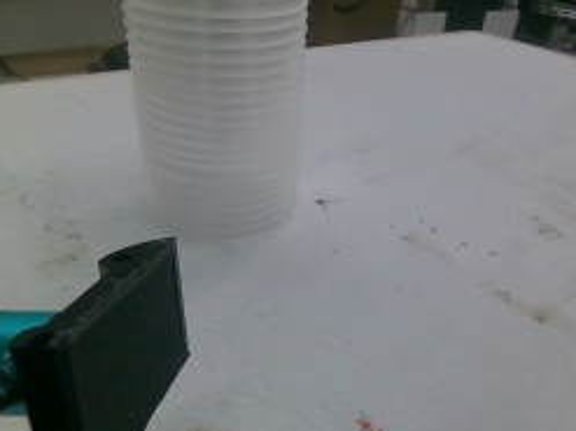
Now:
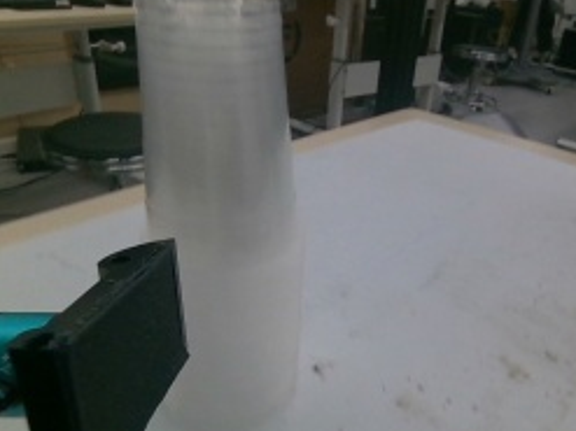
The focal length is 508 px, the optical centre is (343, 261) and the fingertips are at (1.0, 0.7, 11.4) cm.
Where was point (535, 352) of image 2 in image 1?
[573, 217]
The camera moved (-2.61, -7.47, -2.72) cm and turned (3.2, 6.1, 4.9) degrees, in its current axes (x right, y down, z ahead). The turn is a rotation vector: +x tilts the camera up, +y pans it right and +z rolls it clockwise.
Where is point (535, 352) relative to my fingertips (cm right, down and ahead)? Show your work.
Match in image 1: (573, 217)
Lens distortion: small
With the camera's turn undone = (573, 217) rotated by (-3.2, -6.1, -4.9) degrees = (507, 230)
Disparity in y = 230 - 352 = -122 px
Pixels from centre = 230 - 261 = -31 px
Depth = (focal length * move down - pixels from centre * move ahead) / disparity = (508 * (-7.47) - (-31) * (-2.72)) / (-122) = (-3794.76 - 84.32) / (-122) = -3879.08 / (-122) = 31.8 cm
Right of the camera = (x - centre x) * depth / focal length = (535 - 343) * 31.8 / 508 = 12.0 cm
Down from the camera = (y - centre y) * depth / focal length = (352 - 261) * 31.8 / 508 = 5.7 cm
From the fingertips = (right, down, depth) - fingertips = (12.0, 5.7, 31.8) - (1.0, 0.7, 11.4) = (11.0, 5.0, 20.4) cm
Between the fingers? no
